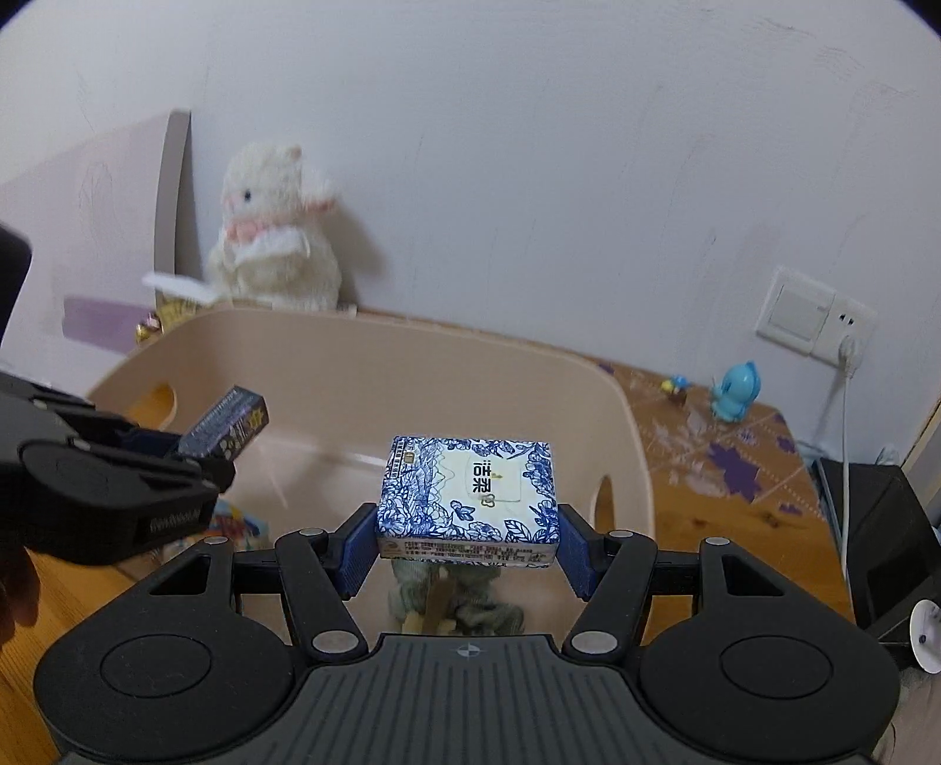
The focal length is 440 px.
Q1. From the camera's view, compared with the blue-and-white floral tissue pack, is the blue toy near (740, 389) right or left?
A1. right

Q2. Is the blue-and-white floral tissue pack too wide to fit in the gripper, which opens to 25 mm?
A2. yes

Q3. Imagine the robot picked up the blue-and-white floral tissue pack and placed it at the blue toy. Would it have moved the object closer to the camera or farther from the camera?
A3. farther

